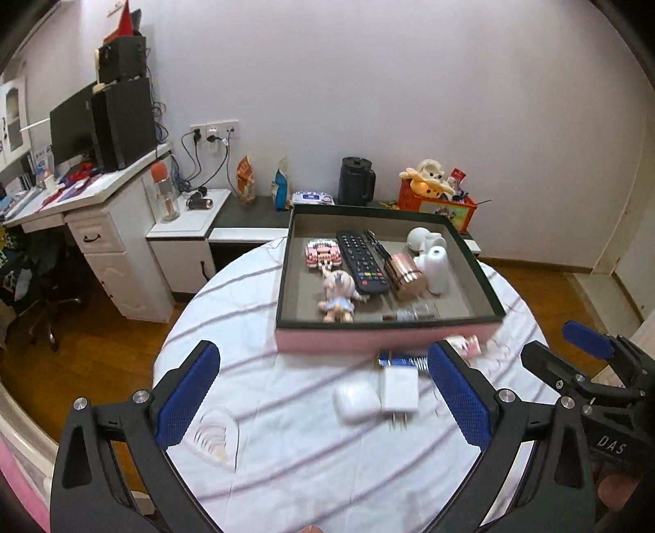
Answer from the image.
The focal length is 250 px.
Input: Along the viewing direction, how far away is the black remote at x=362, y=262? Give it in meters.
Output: Estimated at 0.351 m.
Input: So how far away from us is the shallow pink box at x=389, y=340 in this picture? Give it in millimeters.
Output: Approximately 259 mm.
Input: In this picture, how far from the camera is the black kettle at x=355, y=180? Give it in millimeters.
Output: Maybe 999 mm.
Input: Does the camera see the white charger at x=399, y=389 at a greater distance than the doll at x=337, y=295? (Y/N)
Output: N.
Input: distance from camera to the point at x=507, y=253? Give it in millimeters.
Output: The camera is 1456 mm from the point at x=507, y=253.
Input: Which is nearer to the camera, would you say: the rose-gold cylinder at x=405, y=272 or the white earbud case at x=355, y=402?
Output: The white earbud case is closest.
